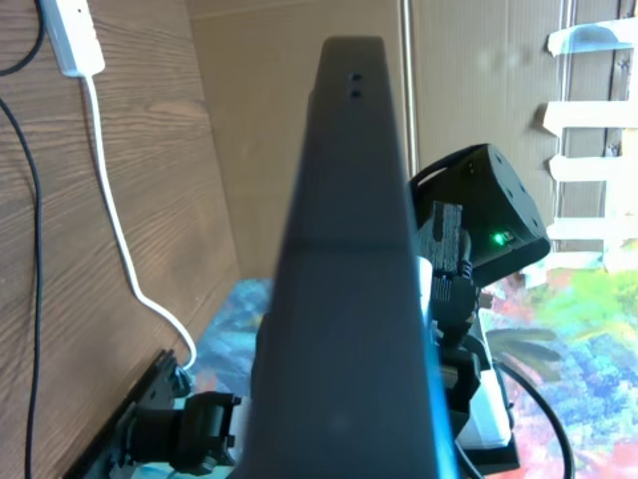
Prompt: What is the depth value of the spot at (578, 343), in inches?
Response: 41.9 inches.

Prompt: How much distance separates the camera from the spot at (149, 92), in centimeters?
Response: 71.3 centimeters.

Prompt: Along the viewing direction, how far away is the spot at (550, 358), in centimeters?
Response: 108.7 centimeters.

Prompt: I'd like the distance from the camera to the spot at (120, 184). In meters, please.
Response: 0.614 meters.

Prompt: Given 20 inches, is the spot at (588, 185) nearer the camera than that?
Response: No.

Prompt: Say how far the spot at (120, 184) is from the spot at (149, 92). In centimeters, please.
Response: 19.2 centimeters.

